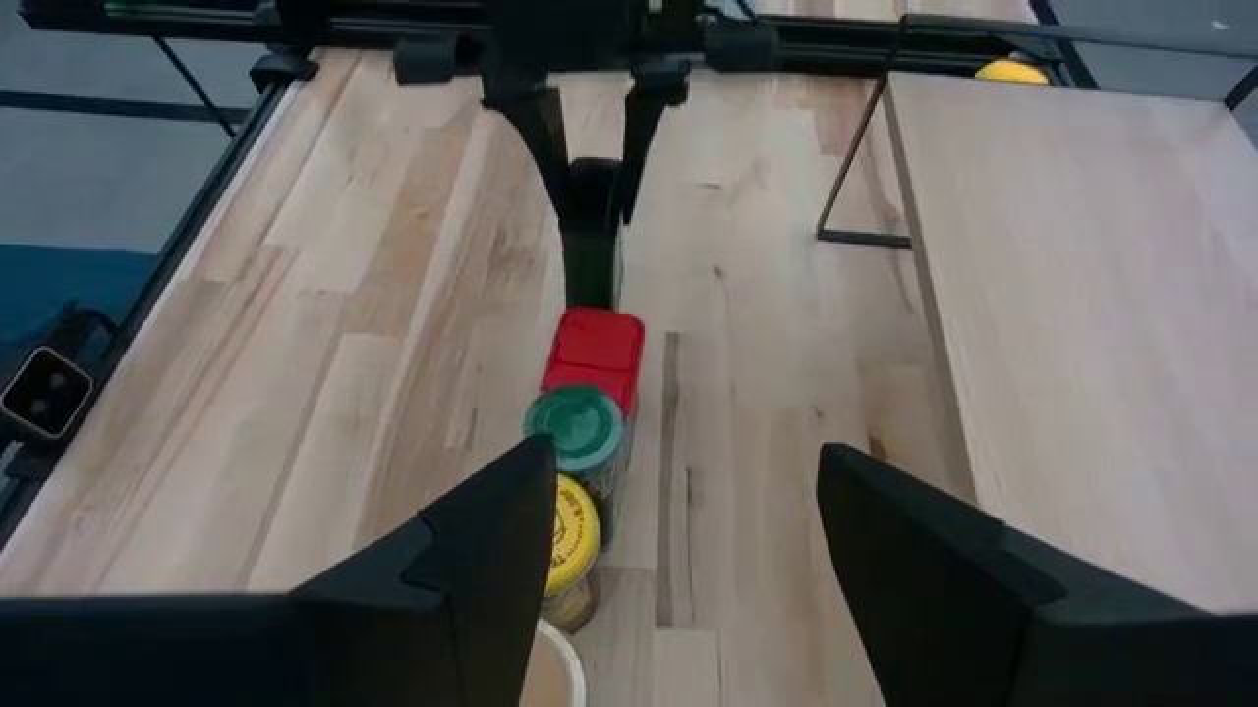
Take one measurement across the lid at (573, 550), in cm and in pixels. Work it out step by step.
True size ≈ 3.9 cm
Edge pixels: (569, 586), (581, 489)
Size in pixels = sqrt((581 - 569)^2 + (586 - 489)^2) = 98 px
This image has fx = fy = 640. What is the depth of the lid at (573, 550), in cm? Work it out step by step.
Depth = focal length * true size / size in pixels = 640 * 3.9 / 98 = 25.5 cm
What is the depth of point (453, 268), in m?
0.48
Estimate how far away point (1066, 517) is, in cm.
22.5
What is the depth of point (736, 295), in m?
0.47
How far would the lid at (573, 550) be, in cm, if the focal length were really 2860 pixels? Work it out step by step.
Depth = focal length * true size / size in pixels = 2860 * 3.9 / 98 = 113.8 cm
